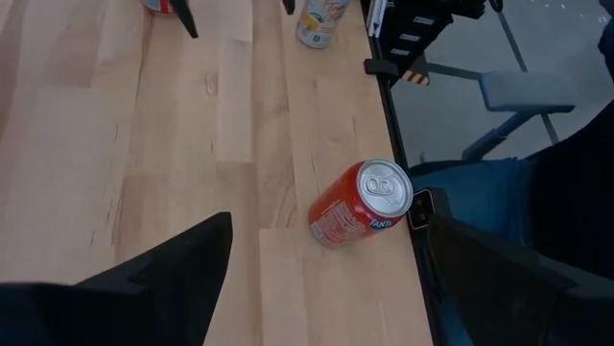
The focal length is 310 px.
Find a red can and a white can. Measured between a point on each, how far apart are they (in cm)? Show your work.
Red can: at (361, 206), depth ≈ 26.2 cm
White can: at (314, 19), depth ≈ 43.0 cm
Gap across the image ≈ 24.6 cm
Depth gap = 43.0 - 26.2 = 16.8 cm
Straight-line distance = sqrt(gap across the image^2 + depth gap^2) = sqrt(24.6^2 + 16.8^2) = 29.8 cm
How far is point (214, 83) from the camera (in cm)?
39.7
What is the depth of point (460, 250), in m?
0.088
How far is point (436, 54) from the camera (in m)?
1.957
